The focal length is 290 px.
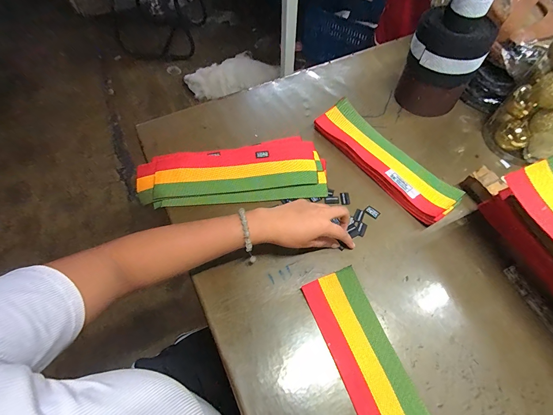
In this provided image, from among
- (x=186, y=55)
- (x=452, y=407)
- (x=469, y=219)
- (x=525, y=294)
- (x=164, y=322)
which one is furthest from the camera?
(x=186, y=55)

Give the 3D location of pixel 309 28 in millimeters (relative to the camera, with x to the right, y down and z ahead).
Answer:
(215, -1153, 1889)

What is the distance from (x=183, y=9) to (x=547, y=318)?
2571 mm

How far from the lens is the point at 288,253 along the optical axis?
0.460 m

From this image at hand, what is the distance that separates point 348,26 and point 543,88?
1.744 meters

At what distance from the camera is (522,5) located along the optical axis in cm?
55.5

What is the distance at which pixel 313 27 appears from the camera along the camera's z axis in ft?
6.207

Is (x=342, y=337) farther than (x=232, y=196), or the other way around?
(x=232, y=196)

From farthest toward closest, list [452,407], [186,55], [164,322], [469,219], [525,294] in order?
[186,55] > [164,322] > [469,219] > [525,294] > [452,407]

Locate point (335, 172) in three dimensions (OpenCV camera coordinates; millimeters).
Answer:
(108, -64, 534)

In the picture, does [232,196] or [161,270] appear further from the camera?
[232,196]

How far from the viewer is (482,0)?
46.5 centimetres

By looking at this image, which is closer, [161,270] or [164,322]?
[161,270]

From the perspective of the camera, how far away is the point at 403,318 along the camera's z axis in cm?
40.9

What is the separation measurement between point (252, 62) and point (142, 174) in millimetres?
1547

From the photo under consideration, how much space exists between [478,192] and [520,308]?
186 millimetres

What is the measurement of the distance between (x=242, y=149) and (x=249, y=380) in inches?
14.79

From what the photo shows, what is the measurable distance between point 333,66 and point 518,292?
570 millimetres

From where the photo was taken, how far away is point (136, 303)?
1.093 meters

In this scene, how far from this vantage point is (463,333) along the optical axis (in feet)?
1.311

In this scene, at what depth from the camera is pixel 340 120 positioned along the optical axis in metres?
0.572

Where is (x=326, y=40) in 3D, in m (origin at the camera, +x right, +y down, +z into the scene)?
(0.330, -1.099, 1.924)

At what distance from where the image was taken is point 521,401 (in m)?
0.359
